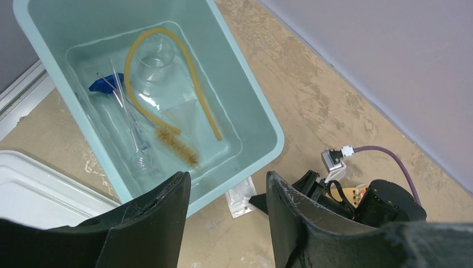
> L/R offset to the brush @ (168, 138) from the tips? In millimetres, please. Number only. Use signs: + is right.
-109
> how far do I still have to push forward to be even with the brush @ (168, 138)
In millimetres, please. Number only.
178
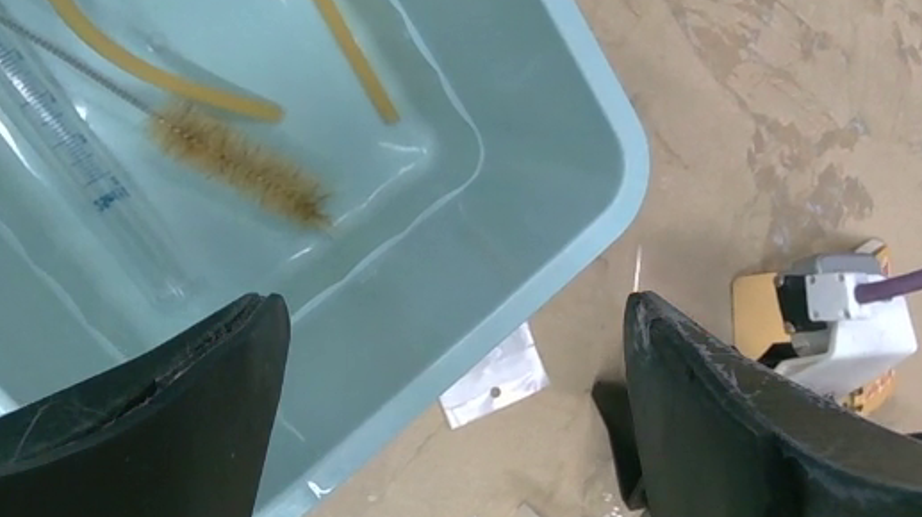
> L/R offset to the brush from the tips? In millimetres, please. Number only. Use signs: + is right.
-121
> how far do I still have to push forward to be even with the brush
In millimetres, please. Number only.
159
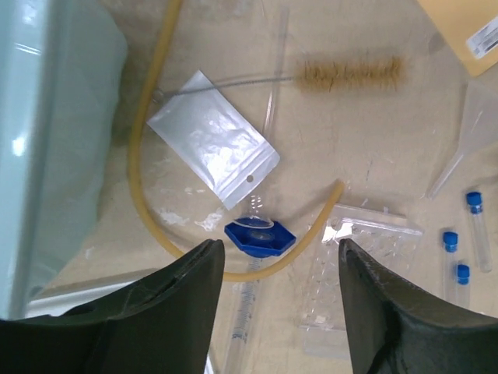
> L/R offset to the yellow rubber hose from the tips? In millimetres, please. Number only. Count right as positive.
-51
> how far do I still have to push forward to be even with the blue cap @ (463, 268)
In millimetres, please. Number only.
81
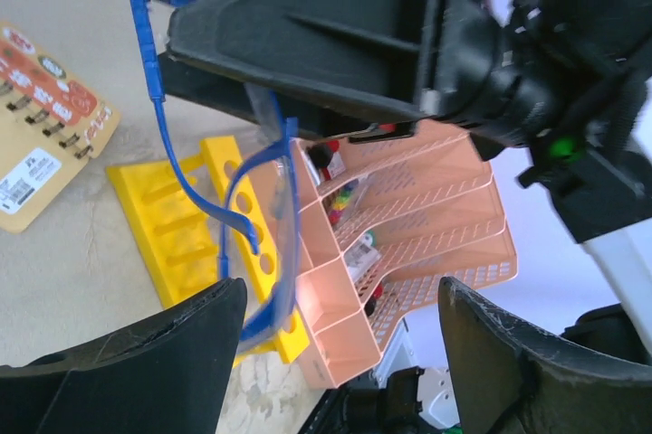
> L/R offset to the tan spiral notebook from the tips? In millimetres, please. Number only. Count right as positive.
-231
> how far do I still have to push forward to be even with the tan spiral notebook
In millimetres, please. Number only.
169
